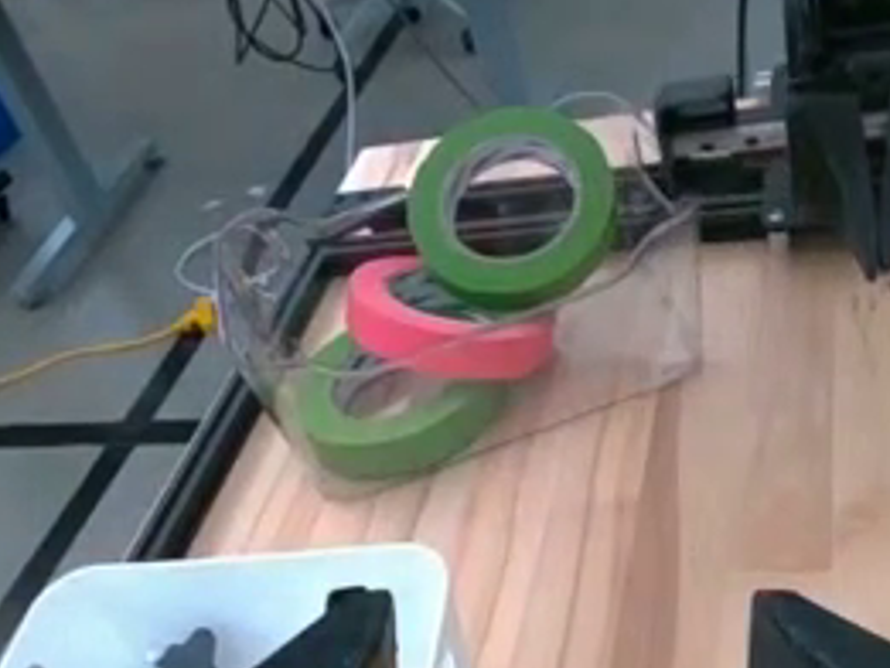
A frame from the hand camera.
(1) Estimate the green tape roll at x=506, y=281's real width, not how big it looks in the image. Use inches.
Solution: About 4.6 inches, judging by the image.
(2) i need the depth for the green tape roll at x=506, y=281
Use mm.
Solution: I'd say 611 millimeters.
